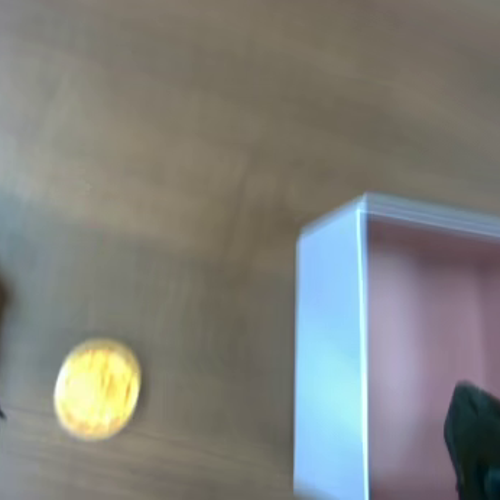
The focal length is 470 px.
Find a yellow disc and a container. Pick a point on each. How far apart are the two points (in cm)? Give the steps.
Yellow disc: at (97, 389), depth ~ 29.2 cm
Container: at (441, 292), depth ~ 42.5 cm
Gap across the image ~ 28.0 cm
Depth gap = 42.5 - 29.2 = 13.3 cm
Distance = sqrt(gap across the image**2 + depth gap**2) = sqrt(28.0**2 + 13.3**2) = 31.0 cm
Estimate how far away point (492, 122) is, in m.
0.507
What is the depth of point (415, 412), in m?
0.387
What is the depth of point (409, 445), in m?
0.377
